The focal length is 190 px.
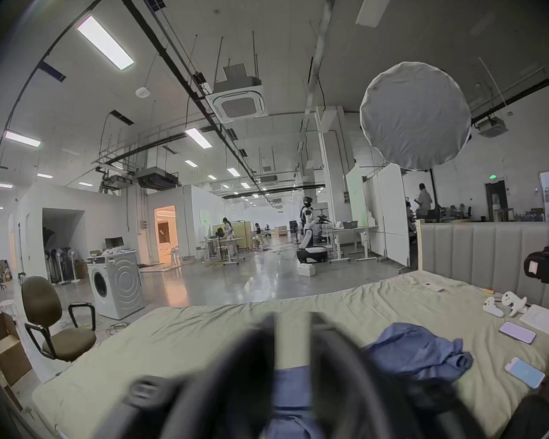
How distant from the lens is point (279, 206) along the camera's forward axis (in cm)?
806.9

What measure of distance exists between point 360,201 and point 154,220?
24.087ft

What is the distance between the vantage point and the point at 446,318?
49.6 cm

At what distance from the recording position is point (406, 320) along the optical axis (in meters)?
0.603

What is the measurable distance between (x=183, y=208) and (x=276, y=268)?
15.503 feet

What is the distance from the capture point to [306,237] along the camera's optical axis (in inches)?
176.53

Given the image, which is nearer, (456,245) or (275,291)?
(456,245)

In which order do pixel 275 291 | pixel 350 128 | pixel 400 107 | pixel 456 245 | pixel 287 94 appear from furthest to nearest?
pixel 350 128
pixel 287 94
pixel 275 291
pixel 400 107
pixel 456 245

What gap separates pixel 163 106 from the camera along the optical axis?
4.832 m

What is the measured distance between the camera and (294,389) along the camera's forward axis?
0.390m

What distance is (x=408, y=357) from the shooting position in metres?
0.391

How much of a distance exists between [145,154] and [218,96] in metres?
5.512

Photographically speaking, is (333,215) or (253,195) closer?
(333,215)

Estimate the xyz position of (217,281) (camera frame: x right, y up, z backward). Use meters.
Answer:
(-1.199, -1.269, -3.786)

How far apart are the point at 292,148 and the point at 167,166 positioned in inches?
216.20

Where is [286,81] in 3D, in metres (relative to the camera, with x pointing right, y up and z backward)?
(0.277, 4.137, -4.856)

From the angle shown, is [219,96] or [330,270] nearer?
[219,96]

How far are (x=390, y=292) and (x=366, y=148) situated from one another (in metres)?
7.052

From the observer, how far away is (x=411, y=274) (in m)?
1.095

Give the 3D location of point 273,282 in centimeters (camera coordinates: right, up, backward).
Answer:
(-2.5, -110.5, -328.1)

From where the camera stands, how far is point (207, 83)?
4456 millimetres

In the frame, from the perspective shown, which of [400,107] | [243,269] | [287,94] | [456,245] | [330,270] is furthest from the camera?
[287,94]

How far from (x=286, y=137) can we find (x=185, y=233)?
223.40 inches
